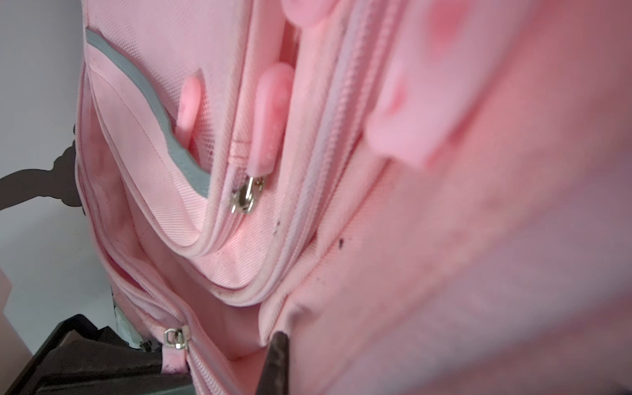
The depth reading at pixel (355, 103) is 6 cm.
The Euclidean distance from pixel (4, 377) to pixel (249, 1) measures 20 cm.
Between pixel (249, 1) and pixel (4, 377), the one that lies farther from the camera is pixel (4, 377).
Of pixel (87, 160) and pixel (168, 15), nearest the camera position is pixel (168, 15).
